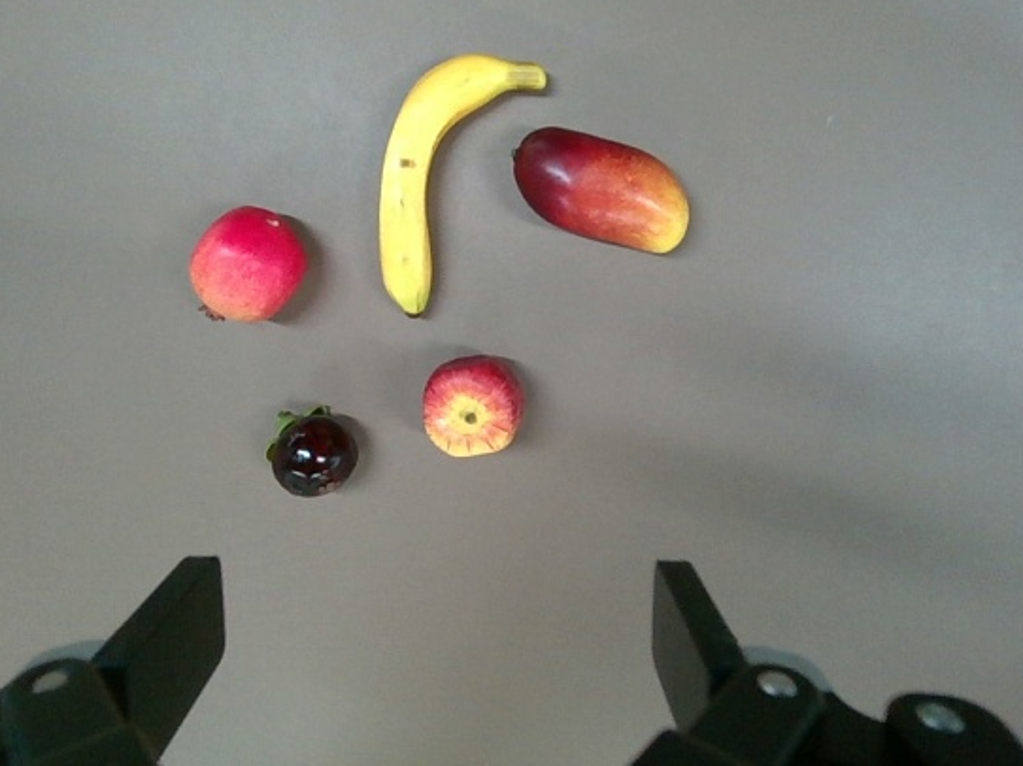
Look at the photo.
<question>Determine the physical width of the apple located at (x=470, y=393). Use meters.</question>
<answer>0.065 m</answer>
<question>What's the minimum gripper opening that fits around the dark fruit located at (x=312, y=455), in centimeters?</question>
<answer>6.1 cm</answer>
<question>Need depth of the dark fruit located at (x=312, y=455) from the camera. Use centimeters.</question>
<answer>51.3 cm</answer>
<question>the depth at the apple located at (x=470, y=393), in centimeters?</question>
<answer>48.0 cm</answer>
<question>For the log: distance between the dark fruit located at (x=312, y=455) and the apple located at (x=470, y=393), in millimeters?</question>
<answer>126 mm</answer>
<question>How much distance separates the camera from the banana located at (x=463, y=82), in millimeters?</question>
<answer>484 mm</answer>
